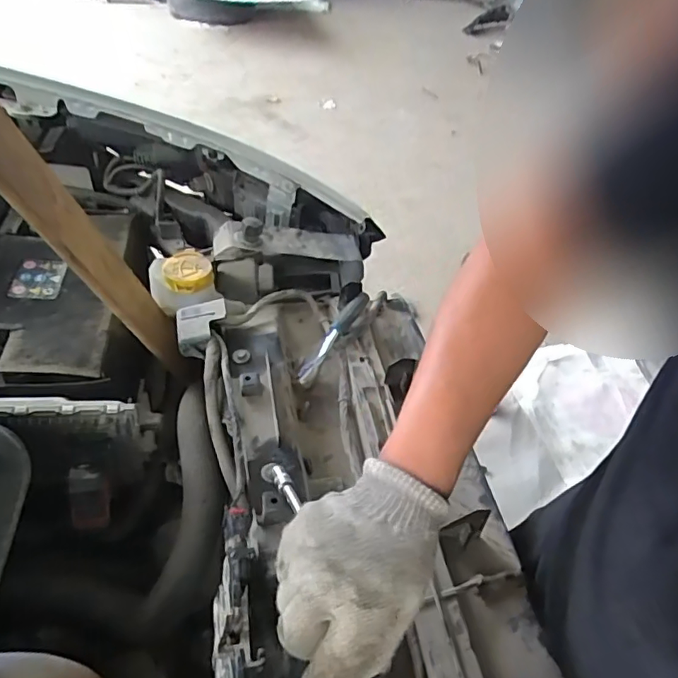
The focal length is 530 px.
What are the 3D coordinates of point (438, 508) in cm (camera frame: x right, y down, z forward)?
(6.5, 11.0, 34.7)

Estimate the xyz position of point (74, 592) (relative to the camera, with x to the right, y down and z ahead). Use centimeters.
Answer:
(-28.7, 27.5, 57.1)

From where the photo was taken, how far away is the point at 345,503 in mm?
342

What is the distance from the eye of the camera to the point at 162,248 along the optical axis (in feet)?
2.659

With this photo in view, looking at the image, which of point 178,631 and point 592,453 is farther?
point 592,453

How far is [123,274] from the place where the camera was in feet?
1.939

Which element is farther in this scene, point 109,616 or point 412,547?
point 109,616

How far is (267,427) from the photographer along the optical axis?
0.516 m

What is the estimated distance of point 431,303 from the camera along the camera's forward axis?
7.276 feet

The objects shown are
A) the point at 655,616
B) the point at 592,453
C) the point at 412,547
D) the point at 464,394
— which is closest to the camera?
the point at 655,616

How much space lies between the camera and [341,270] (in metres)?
0.792

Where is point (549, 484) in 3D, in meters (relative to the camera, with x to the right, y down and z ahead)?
(0.576, 0.399, 1.453)

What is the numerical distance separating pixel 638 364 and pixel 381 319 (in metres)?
1.565

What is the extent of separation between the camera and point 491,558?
0.467 meters

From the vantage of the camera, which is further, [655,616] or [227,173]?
[227,173]

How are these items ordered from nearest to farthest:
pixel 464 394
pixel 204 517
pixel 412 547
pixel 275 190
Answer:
pixel 412 547 → pixel 464 394 → pixel 204 517 → pixel 275 190

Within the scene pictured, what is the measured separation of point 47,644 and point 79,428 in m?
0.250

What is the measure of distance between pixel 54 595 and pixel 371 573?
444mm

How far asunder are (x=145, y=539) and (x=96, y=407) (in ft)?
0.833

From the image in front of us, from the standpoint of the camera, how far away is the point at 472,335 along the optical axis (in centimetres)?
38.5

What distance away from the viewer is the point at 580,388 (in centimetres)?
179.4

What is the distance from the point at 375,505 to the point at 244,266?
495 millimetres

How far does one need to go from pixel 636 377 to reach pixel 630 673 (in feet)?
5.850
